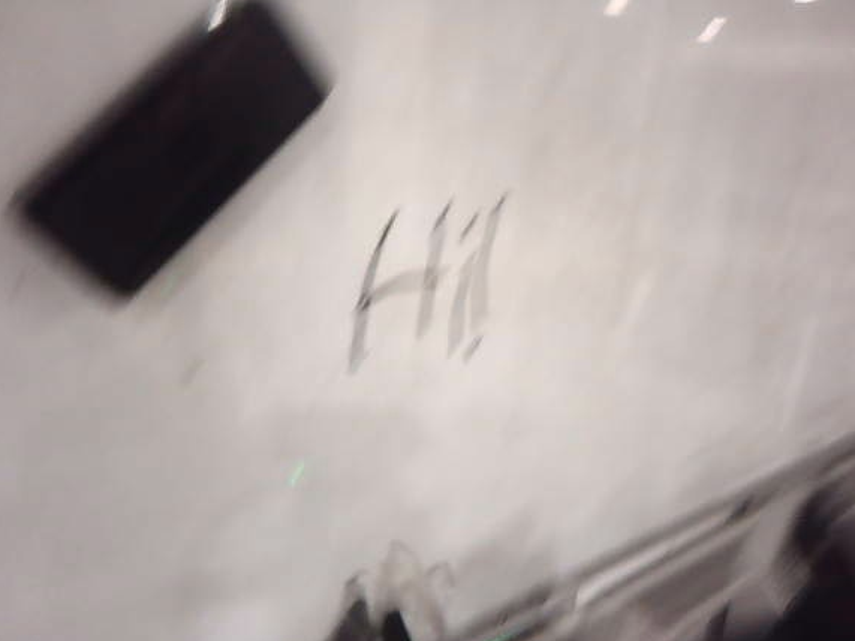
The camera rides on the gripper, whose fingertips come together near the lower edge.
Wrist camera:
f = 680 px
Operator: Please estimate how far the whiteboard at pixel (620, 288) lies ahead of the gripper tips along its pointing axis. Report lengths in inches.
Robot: ~15.6 inches.
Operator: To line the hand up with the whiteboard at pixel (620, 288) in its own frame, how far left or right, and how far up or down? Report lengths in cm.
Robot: Right by 14.1 centimeters, down by 12.3 centimeters.
